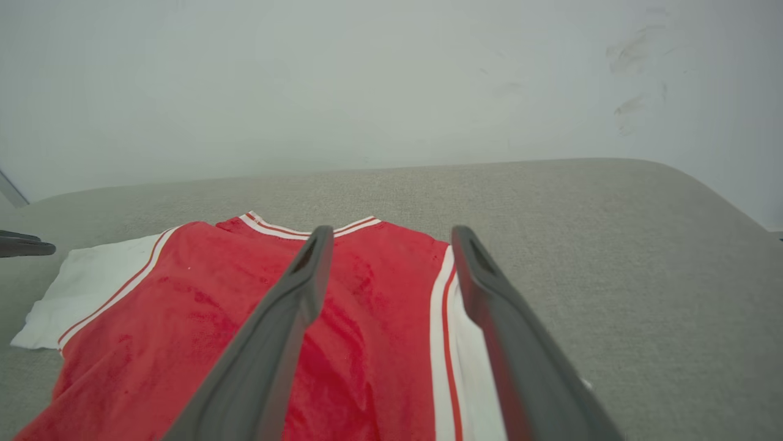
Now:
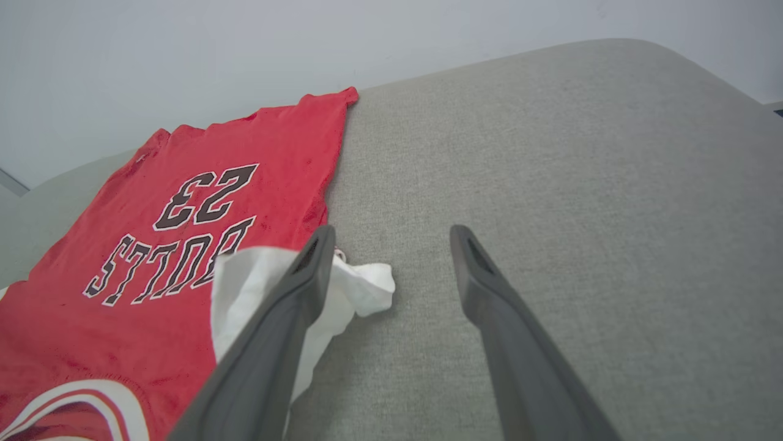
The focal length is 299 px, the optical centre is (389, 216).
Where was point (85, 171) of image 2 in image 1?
[94, 199]
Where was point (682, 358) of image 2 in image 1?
out of view
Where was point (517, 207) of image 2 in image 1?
[571, 342]
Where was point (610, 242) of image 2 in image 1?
[676, 403]
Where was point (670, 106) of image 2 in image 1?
[713, 246]
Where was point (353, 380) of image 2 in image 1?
out of view
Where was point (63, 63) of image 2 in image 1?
[102, 89]
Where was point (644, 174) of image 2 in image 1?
[700, 323]
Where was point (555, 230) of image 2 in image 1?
[616, 379]
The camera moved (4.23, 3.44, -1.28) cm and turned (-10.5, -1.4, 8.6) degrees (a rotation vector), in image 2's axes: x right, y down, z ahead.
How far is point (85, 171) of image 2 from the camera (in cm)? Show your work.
Match in image 1: (94, 199)
Lens distortion: too large to triangulate
Depth ≈ 48.4 cm
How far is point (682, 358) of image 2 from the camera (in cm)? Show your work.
Match in image 1: out of view, so can't triangulate
Depth ≈ 13.9 cm
